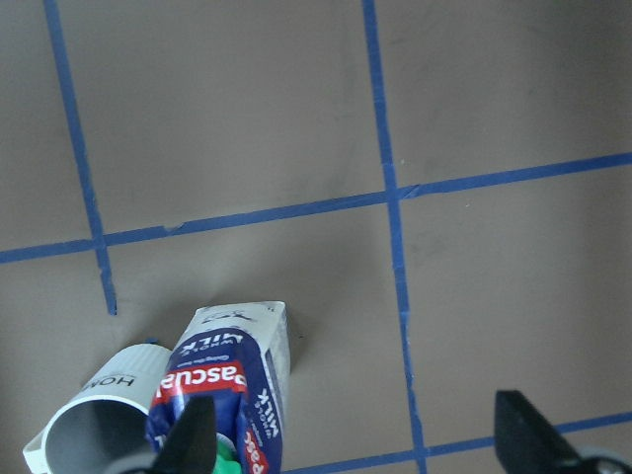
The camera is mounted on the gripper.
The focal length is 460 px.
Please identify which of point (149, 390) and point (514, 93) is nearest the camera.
point (149, 390)
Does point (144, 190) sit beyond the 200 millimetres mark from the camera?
yes
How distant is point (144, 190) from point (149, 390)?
155 millimetres
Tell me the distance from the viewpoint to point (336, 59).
360 millimetres
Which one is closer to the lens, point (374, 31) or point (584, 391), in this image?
point (374, 31)
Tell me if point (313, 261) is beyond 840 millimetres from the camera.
no
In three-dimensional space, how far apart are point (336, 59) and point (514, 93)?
146 millimetres
